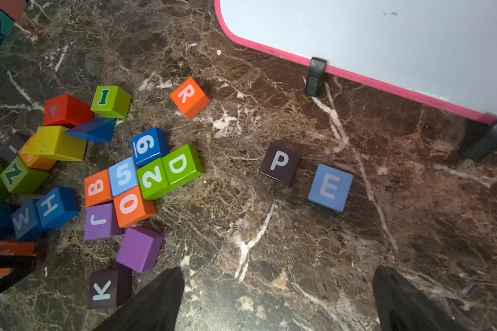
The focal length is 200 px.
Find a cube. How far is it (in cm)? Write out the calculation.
Position in the image: (112, 99)
Edge pixels: (107, 117), (115, 86)
Apparent span = √((115 − 107)² + (117 − 86)²) = 32 px
Real span ≈ 3.4 cm
Distance = focal length × real span / apparent span = 200 × 3.4 / 32 = 21.2 cm
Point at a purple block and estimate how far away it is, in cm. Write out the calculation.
Position in the image: (102, 227)
Edge pixels: (98, 204), (104, 237)
Apparent span = √((104 − 98)² + (237 − 204)²) = 34 px
Real span ≈ 3.1 cm
Distance = focal length × real span / apparent span = 200 × 3.1 / 34 = 18.2 cm
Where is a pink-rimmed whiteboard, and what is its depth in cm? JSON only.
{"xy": [459, 48], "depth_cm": 13.2}
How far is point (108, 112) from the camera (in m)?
0.221
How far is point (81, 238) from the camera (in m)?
0.211
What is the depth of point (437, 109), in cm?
17.7
